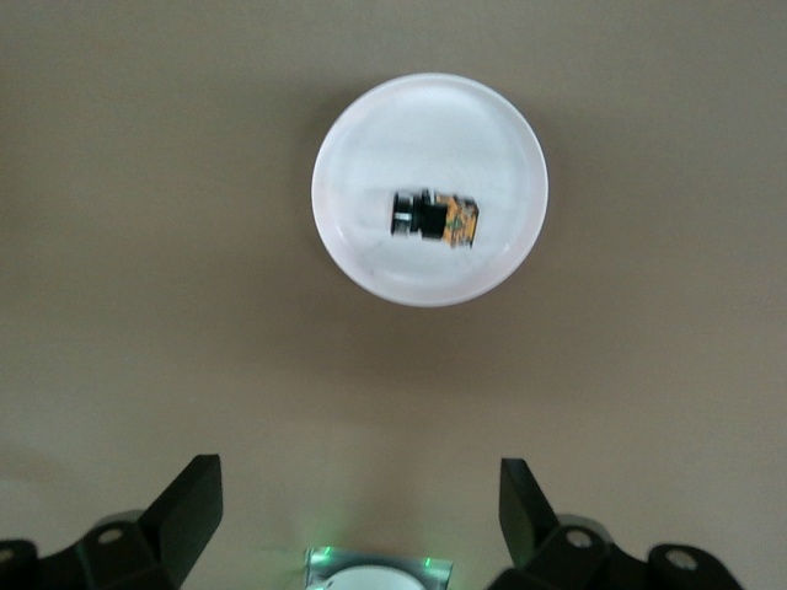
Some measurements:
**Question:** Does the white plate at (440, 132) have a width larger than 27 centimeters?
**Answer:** no

